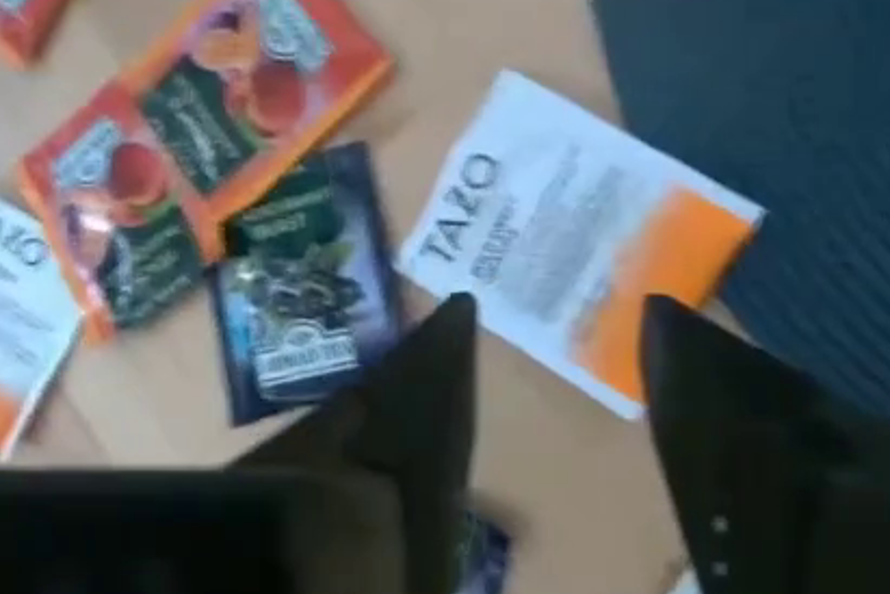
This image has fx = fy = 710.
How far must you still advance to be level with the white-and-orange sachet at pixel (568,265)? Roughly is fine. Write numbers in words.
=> three inches
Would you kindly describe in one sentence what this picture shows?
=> Several colourful tea packets lie on a light wooden surface beside a dark textured area, with the black jaws of a gripper reaching in from the bottom.
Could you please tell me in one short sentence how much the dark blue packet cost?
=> I can't tell its price from the photo.
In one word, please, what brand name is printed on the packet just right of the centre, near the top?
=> Tazo
